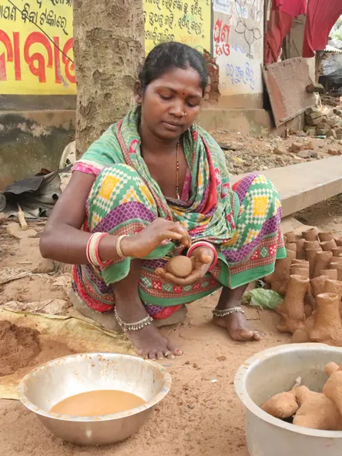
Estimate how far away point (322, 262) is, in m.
2.895
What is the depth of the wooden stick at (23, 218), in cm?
405.5
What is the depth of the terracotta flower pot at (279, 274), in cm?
290.8
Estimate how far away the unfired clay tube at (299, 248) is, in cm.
305.1
